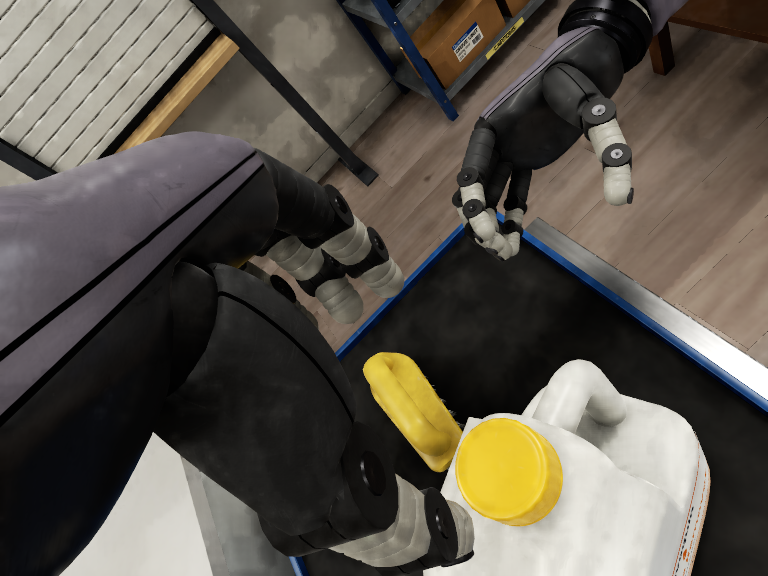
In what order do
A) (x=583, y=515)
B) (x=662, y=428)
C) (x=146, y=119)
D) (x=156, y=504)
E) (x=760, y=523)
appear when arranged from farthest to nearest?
(x=146, y=119)
(x=156, y=504)
(x=760, y=523)
(x=662, y=428)
(x=583, y=515)

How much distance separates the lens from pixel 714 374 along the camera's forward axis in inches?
17.40

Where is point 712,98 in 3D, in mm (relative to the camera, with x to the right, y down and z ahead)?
(978, -564, 1531)

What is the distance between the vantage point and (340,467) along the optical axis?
0.091m

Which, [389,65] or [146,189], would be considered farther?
[389,65]

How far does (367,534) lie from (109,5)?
1.887 metres

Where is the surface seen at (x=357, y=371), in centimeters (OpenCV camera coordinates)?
(-3.4, 10.8, 66.8)

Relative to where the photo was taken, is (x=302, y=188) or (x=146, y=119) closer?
(x=302, y=188)

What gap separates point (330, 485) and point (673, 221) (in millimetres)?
1584

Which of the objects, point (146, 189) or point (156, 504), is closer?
point (146, 189)

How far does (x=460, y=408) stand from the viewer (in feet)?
1.856

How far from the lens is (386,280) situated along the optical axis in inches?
7.47

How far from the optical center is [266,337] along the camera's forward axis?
7.8 centimetres

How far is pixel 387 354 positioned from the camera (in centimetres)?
60.8

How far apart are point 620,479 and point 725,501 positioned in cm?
22.7

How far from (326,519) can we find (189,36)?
1918mm

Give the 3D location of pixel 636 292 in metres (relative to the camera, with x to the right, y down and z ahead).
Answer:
(0.270, 0.005, 0.550)

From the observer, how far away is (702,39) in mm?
1642

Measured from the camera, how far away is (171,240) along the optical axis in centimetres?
7.6

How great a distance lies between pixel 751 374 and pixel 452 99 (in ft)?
6.331

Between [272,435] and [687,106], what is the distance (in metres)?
1.850

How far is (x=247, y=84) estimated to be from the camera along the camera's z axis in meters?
2.058

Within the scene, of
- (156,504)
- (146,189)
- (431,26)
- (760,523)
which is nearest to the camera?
(146,189)
